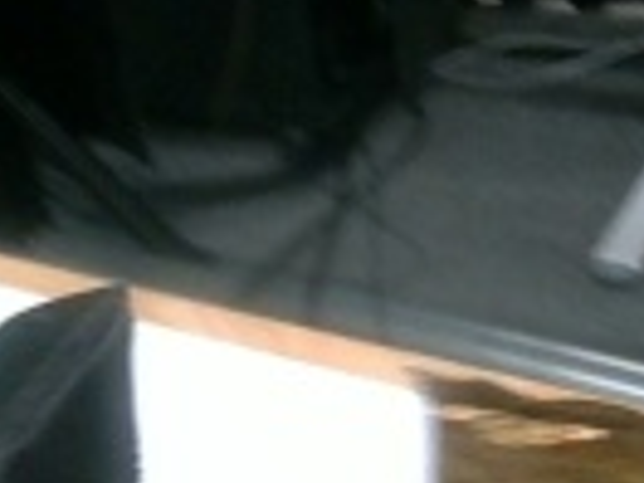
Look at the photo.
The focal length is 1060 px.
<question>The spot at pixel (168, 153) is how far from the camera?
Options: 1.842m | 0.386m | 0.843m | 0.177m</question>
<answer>1.842m</answer>
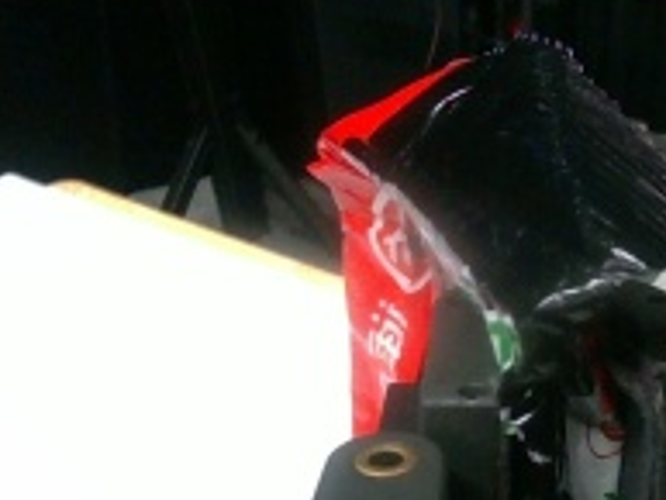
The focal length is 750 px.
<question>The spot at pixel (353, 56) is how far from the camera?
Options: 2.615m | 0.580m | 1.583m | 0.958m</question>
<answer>1.583m</answer>
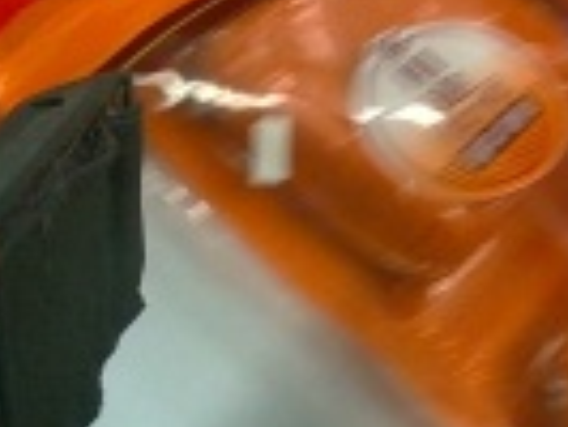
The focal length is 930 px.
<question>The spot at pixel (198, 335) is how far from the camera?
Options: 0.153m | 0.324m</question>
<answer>0.153m</answer>
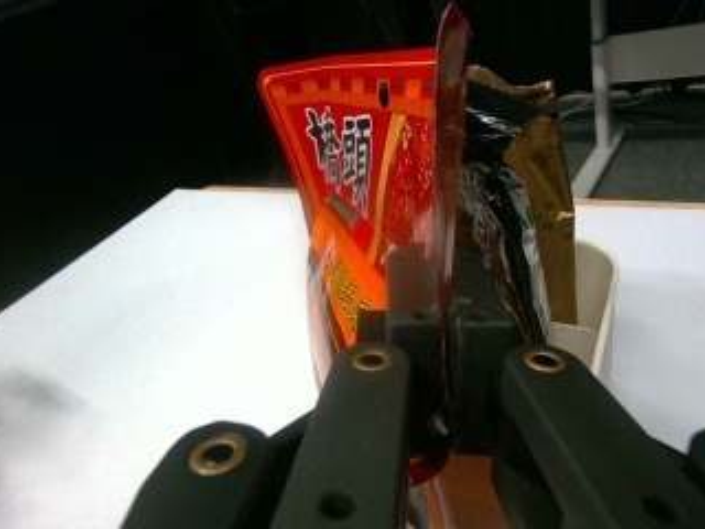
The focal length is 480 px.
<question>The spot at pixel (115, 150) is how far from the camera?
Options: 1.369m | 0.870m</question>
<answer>1.369m</answer>
